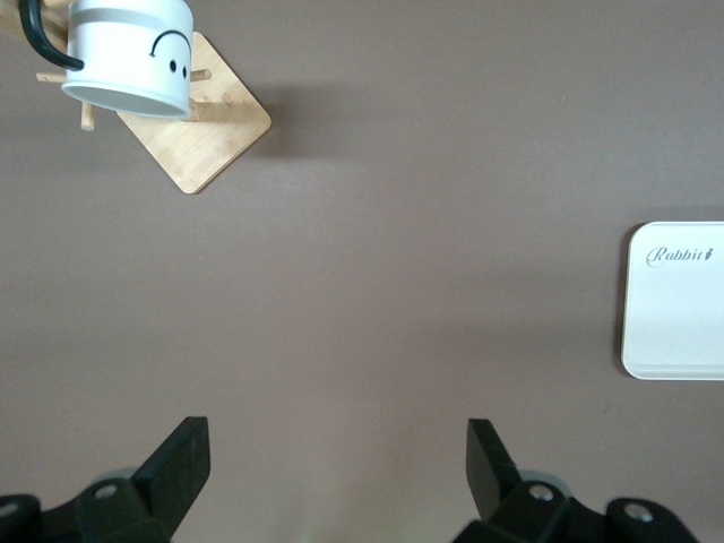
How far do the fingertips need to slide left or right to match up with the black handle?
Answer:
Left: 211 mm.
How far in the gripper's pointing direction does the black handle lie beyond the fingertips?
Answer:
144 mm.
